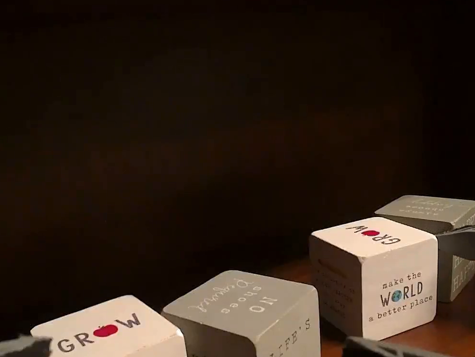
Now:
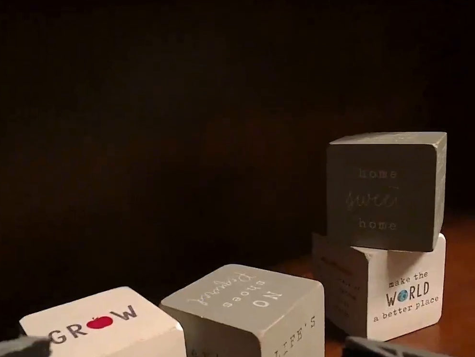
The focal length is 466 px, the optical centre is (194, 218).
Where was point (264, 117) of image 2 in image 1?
[262, 123]
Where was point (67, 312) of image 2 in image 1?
[75, 322]
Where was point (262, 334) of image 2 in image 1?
[258, 338]
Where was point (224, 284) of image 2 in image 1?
[222, 291]
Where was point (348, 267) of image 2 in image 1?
[342, 270]
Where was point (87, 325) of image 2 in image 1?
[93, 333]
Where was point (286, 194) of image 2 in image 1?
[286, 197]
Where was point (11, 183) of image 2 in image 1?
[19, 197]
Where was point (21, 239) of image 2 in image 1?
[30, 250]
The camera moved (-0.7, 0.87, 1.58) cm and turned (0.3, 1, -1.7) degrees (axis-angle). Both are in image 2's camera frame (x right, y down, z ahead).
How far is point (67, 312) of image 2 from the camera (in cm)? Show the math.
Match in image 1: (75, 322)
Lens distortion: small
Without the rotation = (75, 322) rotated by (-0.3, -1, 1.7) degrees = (63, 321)
Parallax in y = 321 - 312 = 9 px, too small to triangulate
Depth by eye ~ 28.0 cm
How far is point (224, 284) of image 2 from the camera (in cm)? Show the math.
Match in image 1: (222, 291)
Lens distortion: small
Without the rotation = (222, 291) rotated by (-0.3, -1, 1.7) degrees = (212, 294)
Parallax in x = 212 - 224 = -12 px
Pixels from centre = 212 - 194 = 18 px
Depth = (focal length * move right - pixels from centre * move ahead) / parallax = (466 * (-0.7) - 18 * 1.58) / (-12) = (-326.2 - 28.44) / (-12) = -354.64 / (-12) = 29.6 cm
